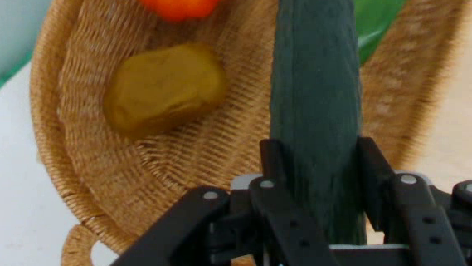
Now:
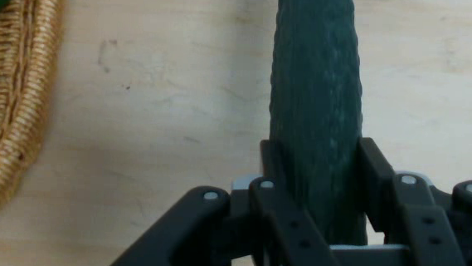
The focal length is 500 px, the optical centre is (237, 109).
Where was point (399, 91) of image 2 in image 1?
out of view
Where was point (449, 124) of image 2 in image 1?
out of view
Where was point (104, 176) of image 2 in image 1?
hidden
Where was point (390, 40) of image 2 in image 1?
out of view
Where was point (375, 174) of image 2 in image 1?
on the gripper
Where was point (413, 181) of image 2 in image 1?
on the gripper
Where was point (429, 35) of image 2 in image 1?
out of view
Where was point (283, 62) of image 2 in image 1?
moved
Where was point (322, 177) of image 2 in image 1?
moved
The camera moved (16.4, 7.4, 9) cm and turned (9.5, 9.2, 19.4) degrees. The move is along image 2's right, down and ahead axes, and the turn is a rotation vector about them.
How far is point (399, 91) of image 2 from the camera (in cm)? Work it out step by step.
Same point in image 1: out of view, so can't triangulate
Depth ≈ 31.0 cm
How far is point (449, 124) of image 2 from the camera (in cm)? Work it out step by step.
Same point in image 1: out of view, so can't triangulate
Depth ≈ 30.5 cm
